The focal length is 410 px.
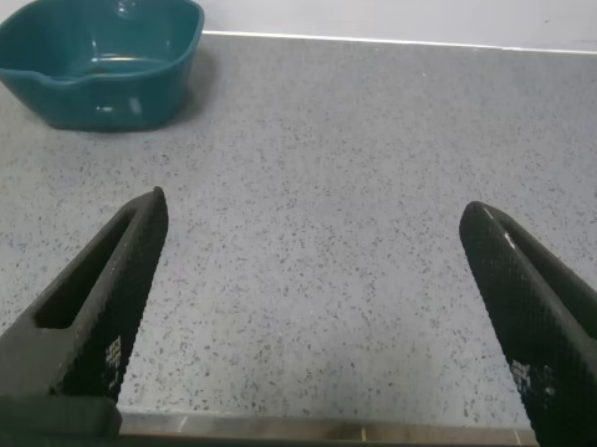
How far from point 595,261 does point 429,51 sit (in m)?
0.391

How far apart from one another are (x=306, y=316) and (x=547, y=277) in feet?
0.683

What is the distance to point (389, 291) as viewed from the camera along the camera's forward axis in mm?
307

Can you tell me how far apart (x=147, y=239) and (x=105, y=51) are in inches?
20.48

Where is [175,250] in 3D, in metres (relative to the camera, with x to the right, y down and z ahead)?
(-0.099, 0.022, 0.322)

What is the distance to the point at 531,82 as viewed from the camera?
1.799ft

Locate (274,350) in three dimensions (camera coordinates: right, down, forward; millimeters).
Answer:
(-16, 85, 268)

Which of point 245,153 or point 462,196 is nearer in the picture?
point 462,196

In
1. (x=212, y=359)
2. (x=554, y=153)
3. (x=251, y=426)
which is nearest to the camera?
(x=251, y=426)

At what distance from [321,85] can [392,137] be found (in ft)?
0.431

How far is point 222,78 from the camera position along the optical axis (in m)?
0.516

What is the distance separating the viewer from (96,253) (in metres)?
0.091

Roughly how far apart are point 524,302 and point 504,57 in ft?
2.038

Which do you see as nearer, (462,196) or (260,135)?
(462,196)

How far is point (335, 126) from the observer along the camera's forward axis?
17.85 inches

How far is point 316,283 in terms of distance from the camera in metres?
0.307

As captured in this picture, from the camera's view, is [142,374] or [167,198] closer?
[142,374]

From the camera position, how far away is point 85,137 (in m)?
0.418

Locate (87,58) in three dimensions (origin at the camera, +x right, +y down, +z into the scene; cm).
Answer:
(-27.4, -21.4, 51.0)

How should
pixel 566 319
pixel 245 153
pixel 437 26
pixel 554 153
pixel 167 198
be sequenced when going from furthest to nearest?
pixel 437 26 → pixel 554 153 → pixel 245 153 → pixel 167 198 → pixel 566 319

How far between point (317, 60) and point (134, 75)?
283 mm

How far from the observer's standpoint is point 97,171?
382mm

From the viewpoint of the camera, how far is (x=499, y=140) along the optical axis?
0.450 m
